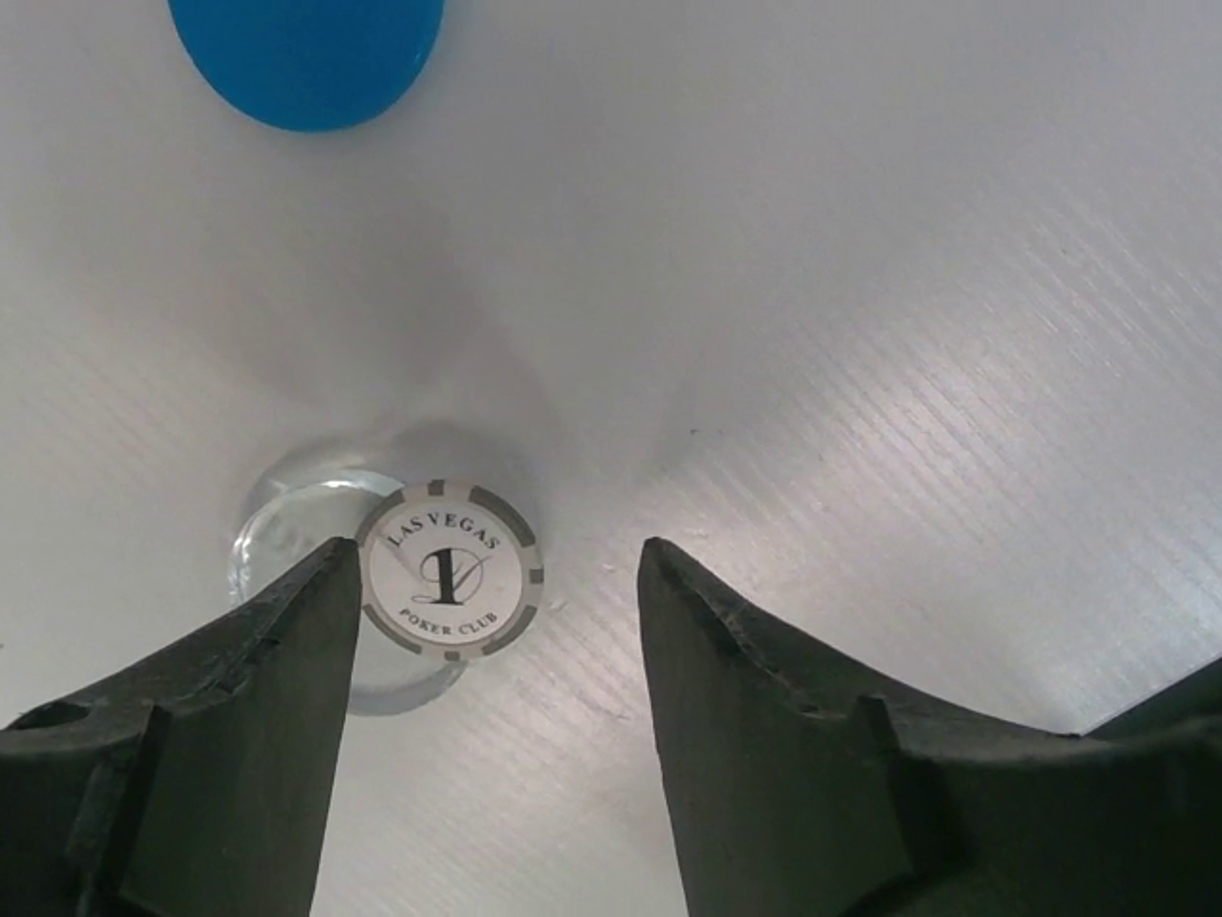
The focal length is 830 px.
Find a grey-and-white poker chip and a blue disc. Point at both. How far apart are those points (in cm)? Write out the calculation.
Grey-and-white poker chip: pixel (451, 568), depth: about 16.9 cm
Blue disc: pixel (312, 62), depth: about 14.8 cm
Gap in the image plane: about 9.7 cm
Depth gap = 16.9 - 14.8 = 2.1 cm
Distance = sqrt(gap in the image plane^2 + depth gap^2) = sqrt(9.7^2 + 2.1^2) = 9.9 cm
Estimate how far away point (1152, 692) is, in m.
0.165
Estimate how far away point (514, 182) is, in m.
0.152
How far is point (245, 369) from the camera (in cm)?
17.4
